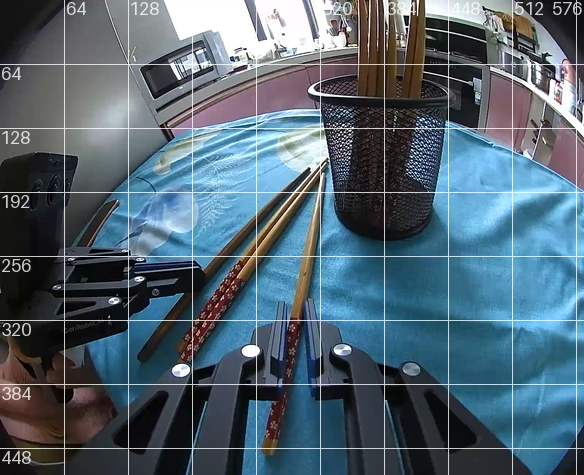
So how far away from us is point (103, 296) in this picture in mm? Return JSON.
{"value_mm": 94}
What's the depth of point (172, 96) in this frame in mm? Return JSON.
{"value_mm": 642}
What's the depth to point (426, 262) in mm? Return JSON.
{"value_mm": 130}
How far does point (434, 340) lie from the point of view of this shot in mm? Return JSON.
{"value_mm": 99}
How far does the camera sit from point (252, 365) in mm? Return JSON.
{"value_mm": 74}
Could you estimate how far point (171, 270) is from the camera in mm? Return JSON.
{"value_mm": 138}
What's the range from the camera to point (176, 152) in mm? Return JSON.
{"value_mm": 391}
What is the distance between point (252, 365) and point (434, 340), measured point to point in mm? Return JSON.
{"value_mm": 96}
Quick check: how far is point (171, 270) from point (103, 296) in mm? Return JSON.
{"value_mm": 53}
